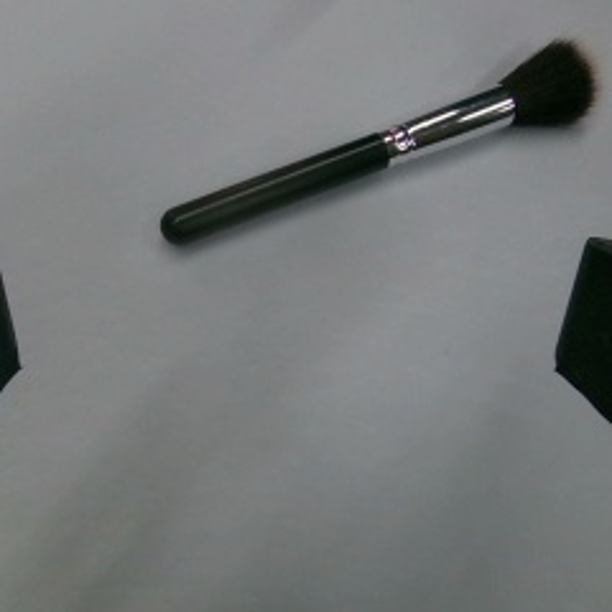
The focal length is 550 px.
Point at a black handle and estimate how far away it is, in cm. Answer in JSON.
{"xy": [212, 212], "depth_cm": 16.8}
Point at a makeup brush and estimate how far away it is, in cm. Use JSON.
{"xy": [541, 95], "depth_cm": 18.0}
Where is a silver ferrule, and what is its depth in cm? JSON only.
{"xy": [483, 113], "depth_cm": 18.0}
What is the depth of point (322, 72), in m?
0.192
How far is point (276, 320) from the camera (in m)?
0.167
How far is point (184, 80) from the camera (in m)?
0.190
